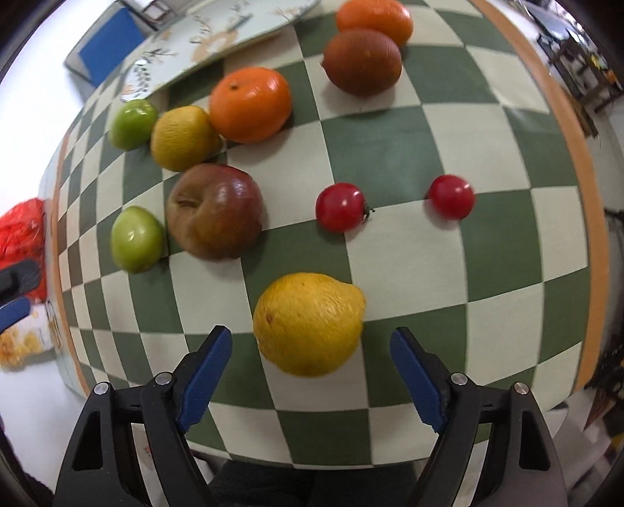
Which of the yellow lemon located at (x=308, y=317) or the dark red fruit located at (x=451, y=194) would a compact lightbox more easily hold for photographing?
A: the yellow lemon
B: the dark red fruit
B
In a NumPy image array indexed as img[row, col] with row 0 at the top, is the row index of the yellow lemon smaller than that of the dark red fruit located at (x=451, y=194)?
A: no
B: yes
A
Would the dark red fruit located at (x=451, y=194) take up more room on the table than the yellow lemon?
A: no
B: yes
A
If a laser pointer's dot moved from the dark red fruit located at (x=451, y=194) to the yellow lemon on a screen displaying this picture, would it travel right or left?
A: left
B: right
A
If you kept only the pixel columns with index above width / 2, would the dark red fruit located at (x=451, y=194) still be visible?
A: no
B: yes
B
